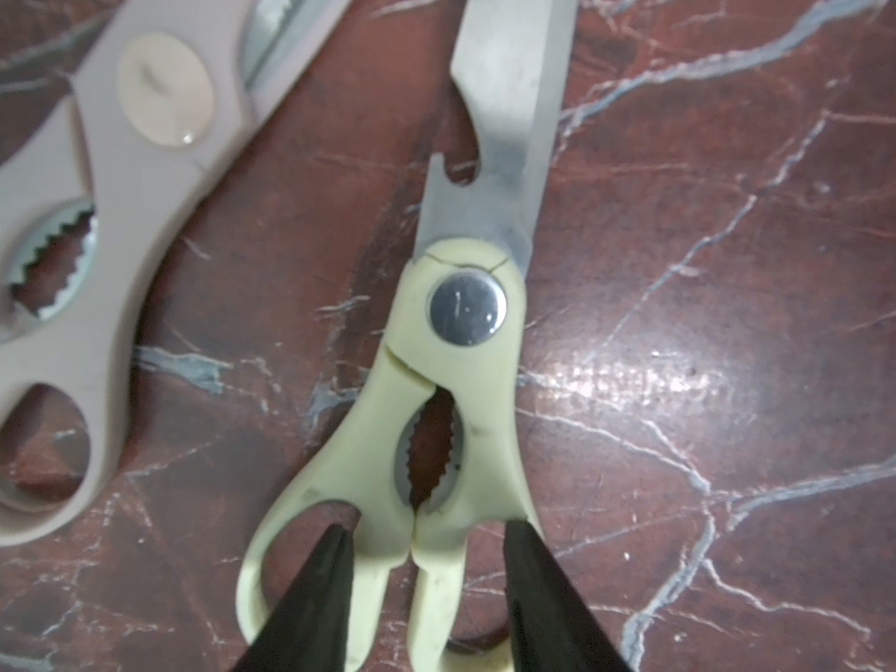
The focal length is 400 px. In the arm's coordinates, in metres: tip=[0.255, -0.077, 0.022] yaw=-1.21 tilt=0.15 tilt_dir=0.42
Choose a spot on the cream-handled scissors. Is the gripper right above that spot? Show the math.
Cream-handled scissors: at (453, 333)
Where the gripper would land: (427, 532)
Gap right in the picture ≈ 0.005 m
Gap up in the picture ≈ 0.049 m
Picture right, in the arm's axes = (cos(yaw), sin(yaw)) = (cos(-1.21), sin(-1.21)) = (0.353, -0.936)
Picture up, in the arm's axes = (-sin(yaw), cos(yaw)) = (0.936, 0.353)
Move = gap right × picture right + gap up × picture up = 0.005 × (0.353, -0.936) + 0.049 × (0.936, 0.353) = (0.048, 0.013) m
Target = tip + move = (0.255, -0.077) + (0.048, 0.013) = (0.303, -0.064) m
Distance to move = √(0.048² + 0.013²) = 0.050 m
Lined up (within 0.02 m)? 0.050 ≥ 0.02, so no
